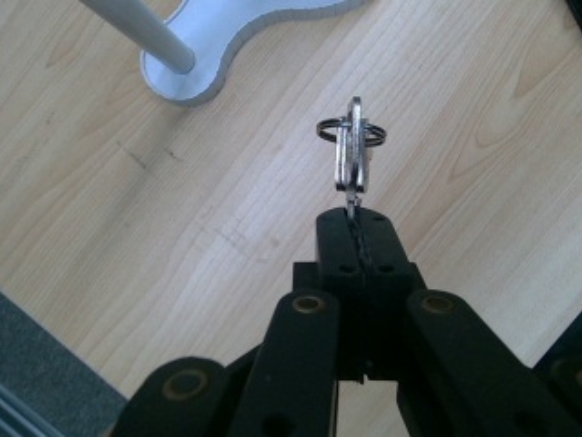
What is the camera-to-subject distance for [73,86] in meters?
0.30

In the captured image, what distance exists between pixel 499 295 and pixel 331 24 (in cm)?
22.4

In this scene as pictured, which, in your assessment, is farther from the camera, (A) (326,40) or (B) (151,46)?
(A) (326,40)

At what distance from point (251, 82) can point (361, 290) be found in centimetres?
23.7

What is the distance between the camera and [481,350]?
0.195 feet

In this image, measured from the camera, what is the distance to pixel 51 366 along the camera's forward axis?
0.97 meters

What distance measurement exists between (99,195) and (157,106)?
79mm

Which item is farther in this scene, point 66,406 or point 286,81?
point 66,406

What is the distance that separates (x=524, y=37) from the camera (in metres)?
0.26

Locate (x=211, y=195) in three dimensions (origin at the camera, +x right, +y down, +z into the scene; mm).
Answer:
(-57, -16, 290)

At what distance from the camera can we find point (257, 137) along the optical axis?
11.22 inches

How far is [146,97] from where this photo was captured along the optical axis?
0.29 metres

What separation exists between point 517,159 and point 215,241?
22.0 cm

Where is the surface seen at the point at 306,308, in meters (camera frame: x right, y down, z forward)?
(0.003, 0.017, 0.075)

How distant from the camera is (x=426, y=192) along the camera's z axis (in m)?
0.27

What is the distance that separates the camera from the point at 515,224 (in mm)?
265

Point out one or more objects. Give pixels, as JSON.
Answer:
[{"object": "key", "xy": [351, 159]}]
